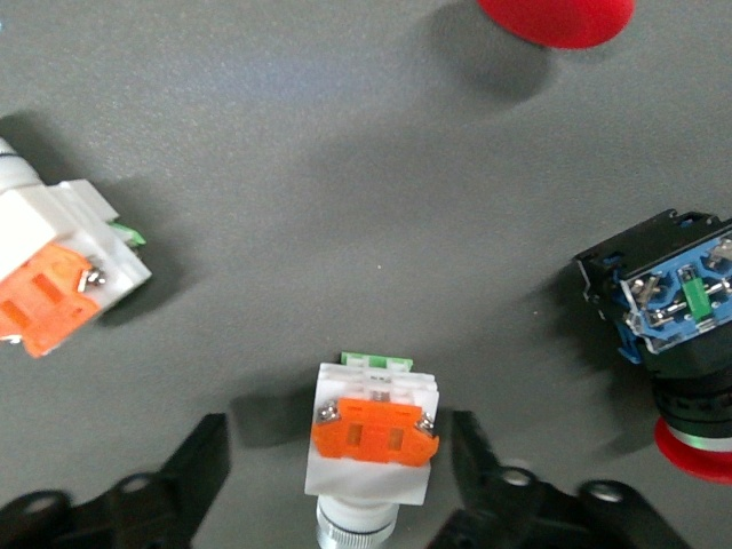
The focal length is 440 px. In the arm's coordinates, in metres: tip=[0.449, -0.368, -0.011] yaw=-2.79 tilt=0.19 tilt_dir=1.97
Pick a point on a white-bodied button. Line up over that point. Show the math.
White-bodied button: pixel (372, 442)
Where the gripper would land: (341, 446)
Offset right in the image ≈ 0.011 m
Offset up in the image ≈ 0.025 m
Image right, in the arm's axes = (cos(yaw), sin(yaw)) = (cos(-2.79), sin(-2.79)) = (-0.939, -0.344)
Image up, in the arm's axes = (-sin(yaw), cos(yaw)) = (0.344, -0.939)
Move = offset right * image right + offset up * image up = 0.011 * (-0.939, -0.344) + 0.025 * (0.344, -0.939) = (-0.002, -0.027) m
Target = tip + move = (0.449, -0.368) + (-0.002, -0.027) = (0.447, -0.395) m
Distance to move = sqrt((-0.002)^2 + (-0.027)^2) = 0.027 m
Lined up before the move (within 0.02 m)? 0.027 >= 0.02, so no
